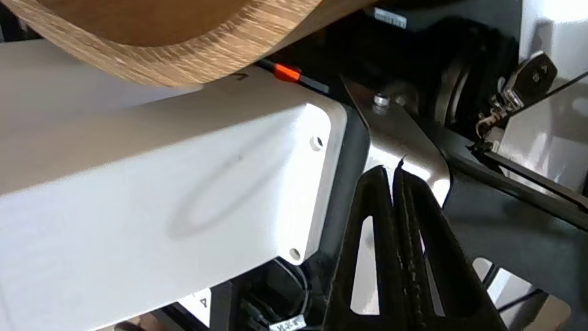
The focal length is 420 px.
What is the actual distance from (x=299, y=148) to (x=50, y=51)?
0.16m

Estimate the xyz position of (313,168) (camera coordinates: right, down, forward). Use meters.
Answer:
(0.014, 0.002, 0.288)

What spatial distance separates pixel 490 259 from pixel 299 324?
0.20 metres

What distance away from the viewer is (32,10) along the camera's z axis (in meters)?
0.25

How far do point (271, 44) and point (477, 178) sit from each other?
0.445 ft

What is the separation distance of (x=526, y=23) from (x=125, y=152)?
1.230ft

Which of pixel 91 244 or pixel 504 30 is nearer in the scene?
pixel 91 244

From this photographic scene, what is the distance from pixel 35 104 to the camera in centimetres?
23.6

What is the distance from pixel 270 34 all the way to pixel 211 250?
0.17 metres

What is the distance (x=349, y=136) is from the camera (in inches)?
10.97

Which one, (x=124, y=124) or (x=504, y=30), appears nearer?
(x=124, y=124)

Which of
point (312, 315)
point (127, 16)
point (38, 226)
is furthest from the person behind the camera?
point (312, 315)

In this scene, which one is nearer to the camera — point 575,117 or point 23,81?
point 23,81

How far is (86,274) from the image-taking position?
0.659 ft

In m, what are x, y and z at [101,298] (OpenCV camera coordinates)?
(-0.092, 0.064, 0.214)

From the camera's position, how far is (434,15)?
45.0 cm

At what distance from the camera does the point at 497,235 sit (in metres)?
0.21

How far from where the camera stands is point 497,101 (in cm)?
29.7

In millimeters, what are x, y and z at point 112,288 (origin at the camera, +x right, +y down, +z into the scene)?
(-88, 60, 217)

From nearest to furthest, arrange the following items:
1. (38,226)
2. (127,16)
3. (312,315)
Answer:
(38,226)
(127,16)
(312,315)

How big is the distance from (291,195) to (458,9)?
0.920 ft

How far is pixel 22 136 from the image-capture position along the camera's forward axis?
0.20 m

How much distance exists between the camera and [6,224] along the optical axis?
16.4 centimetres
